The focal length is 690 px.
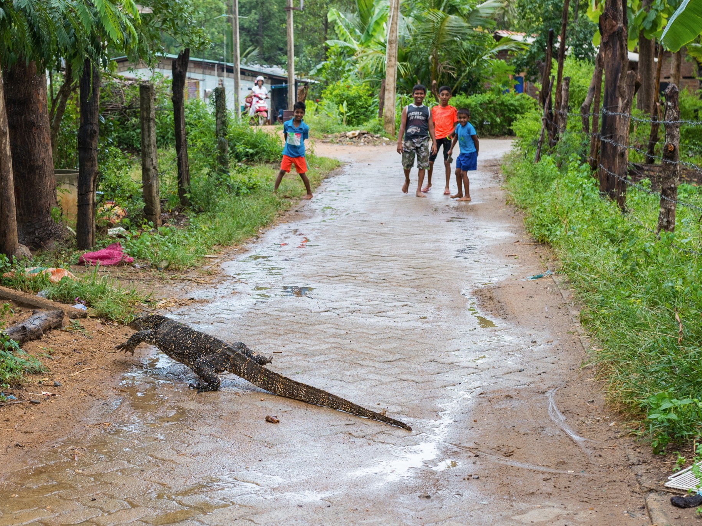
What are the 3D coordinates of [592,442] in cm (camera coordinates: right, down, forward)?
(145, 107, 415)

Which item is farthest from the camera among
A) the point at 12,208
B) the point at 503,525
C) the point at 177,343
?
the point at 12,208

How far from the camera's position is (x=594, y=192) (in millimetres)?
8843

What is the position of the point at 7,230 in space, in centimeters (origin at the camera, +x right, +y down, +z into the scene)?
(-348, -33, 691)

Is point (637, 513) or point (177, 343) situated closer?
point (637, 513)

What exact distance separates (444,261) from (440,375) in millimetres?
3717

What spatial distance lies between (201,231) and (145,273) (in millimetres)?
2022

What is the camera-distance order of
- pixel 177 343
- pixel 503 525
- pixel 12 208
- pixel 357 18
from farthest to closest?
pixel 357 18 > pixel 12 208 > pixel 177 343 > pixel 503 525

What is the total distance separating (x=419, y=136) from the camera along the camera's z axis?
13.0 m

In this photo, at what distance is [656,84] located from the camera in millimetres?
15250

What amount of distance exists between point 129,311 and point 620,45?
284 inches

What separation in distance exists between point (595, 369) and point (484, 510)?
2118mm

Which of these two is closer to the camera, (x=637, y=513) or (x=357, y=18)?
(x=637, y=513)

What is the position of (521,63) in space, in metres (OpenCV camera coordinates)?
(7.07, -8.28, 28.70)

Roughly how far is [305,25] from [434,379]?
45.8 m

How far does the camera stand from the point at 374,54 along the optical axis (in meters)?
28.9

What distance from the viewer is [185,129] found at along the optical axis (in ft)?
37.2

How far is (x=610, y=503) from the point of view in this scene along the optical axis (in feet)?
11.3

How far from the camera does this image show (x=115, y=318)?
21.0 feet

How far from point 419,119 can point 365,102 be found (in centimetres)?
1613

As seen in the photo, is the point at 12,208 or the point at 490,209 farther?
the point at 490,209

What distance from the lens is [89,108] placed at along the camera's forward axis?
8323 millimetres

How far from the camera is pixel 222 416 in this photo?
4555 mm
